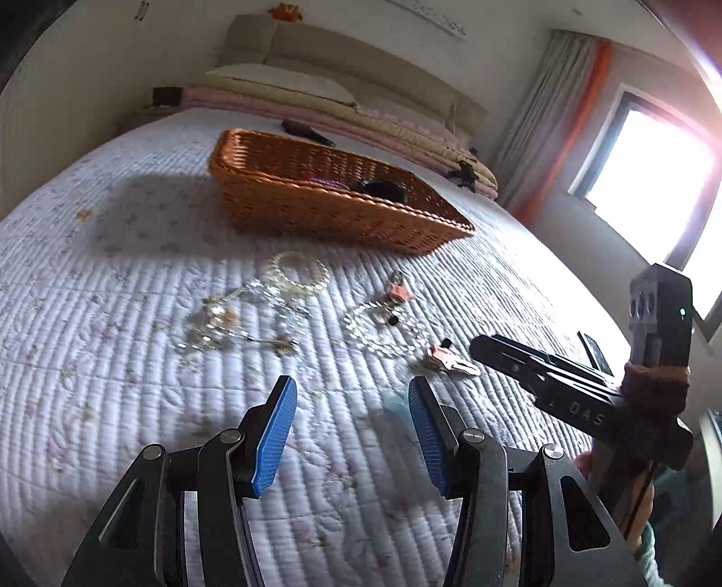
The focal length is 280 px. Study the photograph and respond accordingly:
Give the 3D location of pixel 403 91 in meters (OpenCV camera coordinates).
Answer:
(0.323, -1.443, 1.417)

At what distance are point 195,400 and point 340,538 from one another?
0.308 ft

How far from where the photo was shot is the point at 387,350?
0.193m

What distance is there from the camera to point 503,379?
21.5 centimetres

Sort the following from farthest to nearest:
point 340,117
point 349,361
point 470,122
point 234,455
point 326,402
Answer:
point 470,122 → point 340,117 → point 349,361 → point 326,402 → point 234,455

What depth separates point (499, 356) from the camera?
0.543 feet

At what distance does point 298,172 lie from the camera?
13.12 inches

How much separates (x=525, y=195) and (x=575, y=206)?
448 mm

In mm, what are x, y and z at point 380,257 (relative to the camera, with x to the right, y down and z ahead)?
(26, -54, 284)

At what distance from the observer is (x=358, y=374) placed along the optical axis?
0.168 m

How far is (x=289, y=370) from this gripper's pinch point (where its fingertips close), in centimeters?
4.1

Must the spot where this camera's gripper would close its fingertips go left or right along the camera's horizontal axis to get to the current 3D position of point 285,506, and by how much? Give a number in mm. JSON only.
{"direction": "left", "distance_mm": 30}

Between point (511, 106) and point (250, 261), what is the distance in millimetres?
2689

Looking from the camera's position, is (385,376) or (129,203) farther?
(129,203)

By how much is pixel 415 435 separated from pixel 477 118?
7.709ft

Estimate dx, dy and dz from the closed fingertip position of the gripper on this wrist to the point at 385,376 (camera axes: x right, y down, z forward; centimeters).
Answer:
(2.0, 0.8, 4.4)

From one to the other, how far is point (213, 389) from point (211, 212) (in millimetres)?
186

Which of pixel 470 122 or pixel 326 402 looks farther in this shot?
pixel 470 122

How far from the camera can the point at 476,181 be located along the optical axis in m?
1.353

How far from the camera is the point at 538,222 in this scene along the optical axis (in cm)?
173.6

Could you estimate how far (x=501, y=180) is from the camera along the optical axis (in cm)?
197.9

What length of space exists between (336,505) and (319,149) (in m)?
0.380

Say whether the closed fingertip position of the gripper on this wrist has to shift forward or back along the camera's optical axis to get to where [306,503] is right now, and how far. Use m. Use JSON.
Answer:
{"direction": "back", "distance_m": 0.029}

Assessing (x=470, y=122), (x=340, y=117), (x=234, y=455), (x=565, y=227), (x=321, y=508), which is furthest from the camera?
(x=470, y=122)

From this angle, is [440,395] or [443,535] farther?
[440,395]

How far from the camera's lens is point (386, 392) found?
0.542ft

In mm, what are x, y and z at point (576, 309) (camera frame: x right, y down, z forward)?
(559, 2, 539)
